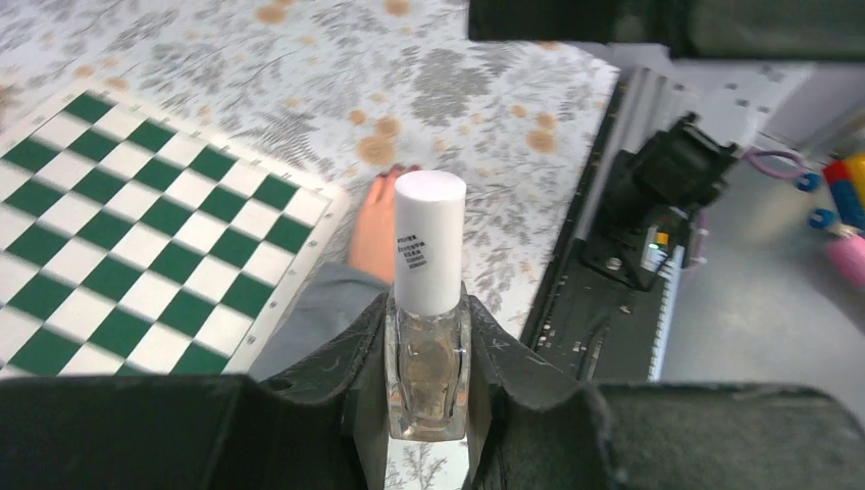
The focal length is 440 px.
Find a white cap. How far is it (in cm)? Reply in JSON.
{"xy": [430, 189], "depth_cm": 9.1}
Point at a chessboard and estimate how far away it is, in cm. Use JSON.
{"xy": [166, 230], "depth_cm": 42.1}
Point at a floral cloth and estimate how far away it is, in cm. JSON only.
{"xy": [352, 86], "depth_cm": 56.0}
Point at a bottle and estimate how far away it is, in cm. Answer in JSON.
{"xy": [427, 321], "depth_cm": 10.4}
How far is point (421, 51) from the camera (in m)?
0.618
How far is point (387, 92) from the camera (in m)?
0.567
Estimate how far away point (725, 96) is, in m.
0.399
